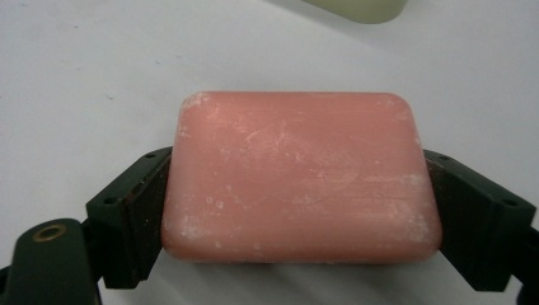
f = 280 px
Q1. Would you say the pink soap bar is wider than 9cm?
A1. No

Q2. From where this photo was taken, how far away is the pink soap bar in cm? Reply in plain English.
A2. Depth: 7.0cm.

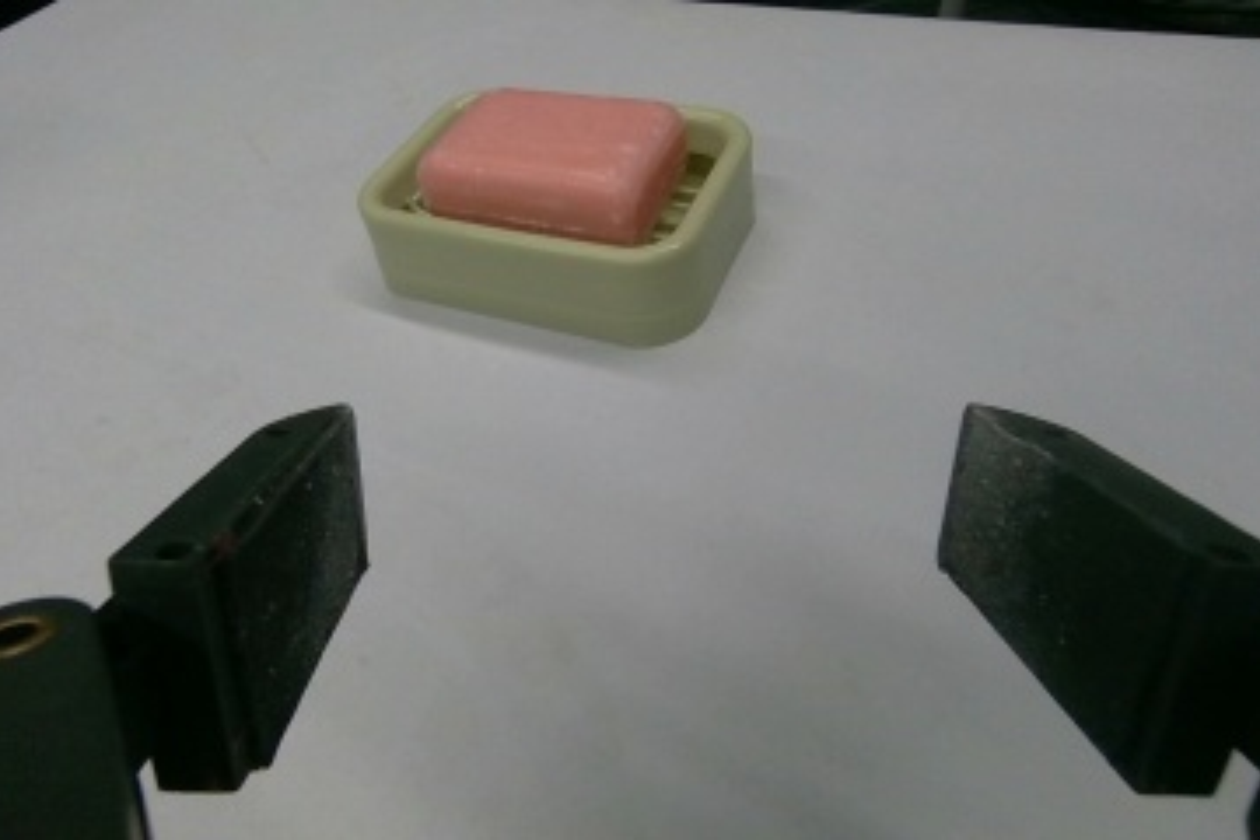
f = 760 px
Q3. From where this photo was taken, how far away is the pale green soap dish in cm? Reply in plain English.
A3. Depth: 22.3cm.

